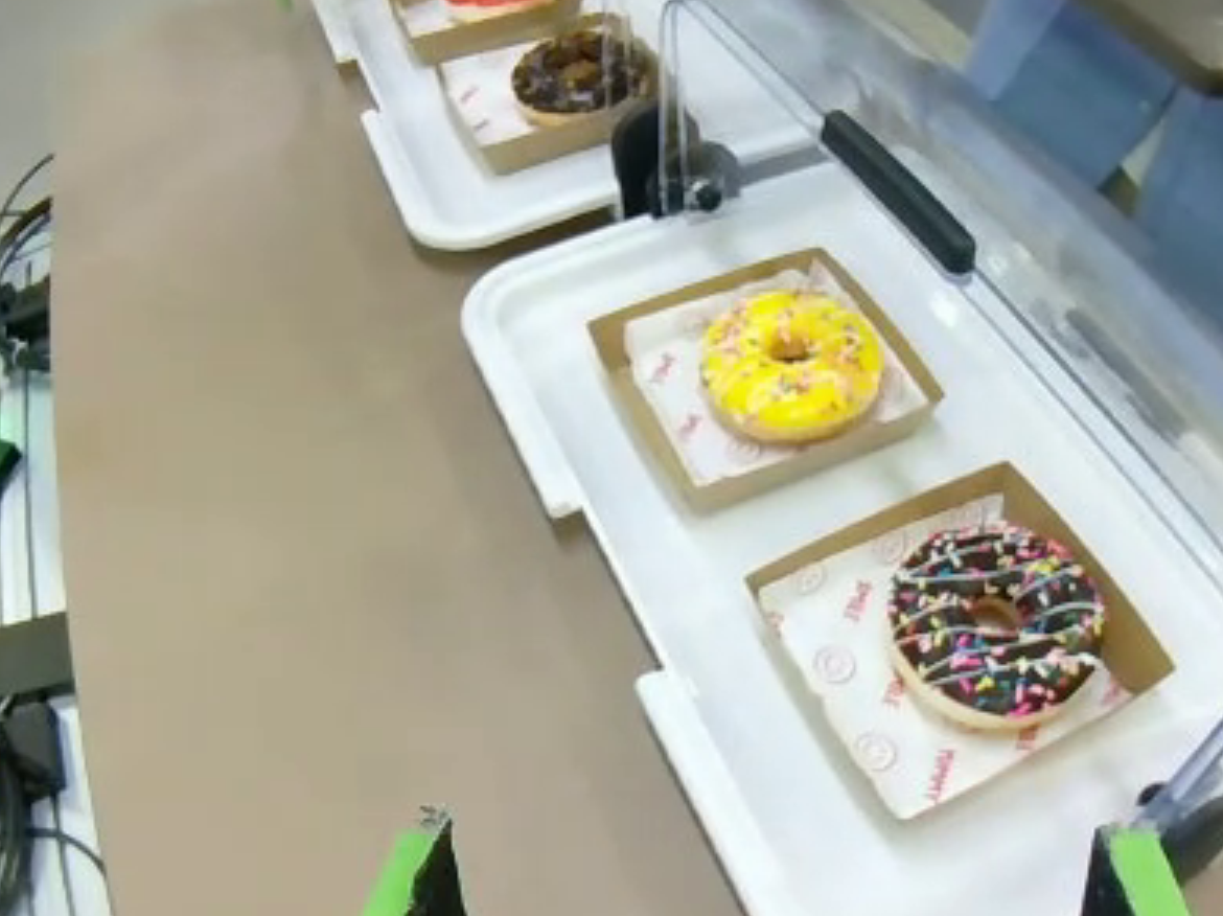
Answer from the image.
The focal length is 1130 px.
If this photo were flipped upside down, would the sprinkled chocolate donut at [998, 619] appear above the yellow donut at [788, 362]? yes
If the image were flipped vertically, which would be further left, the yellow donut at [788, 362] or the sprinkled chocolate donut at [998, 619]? the yellow donut
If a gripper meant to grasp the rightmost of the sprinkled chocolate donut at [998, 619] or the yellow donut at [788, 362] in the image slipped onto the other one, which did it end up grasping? the yellow donut
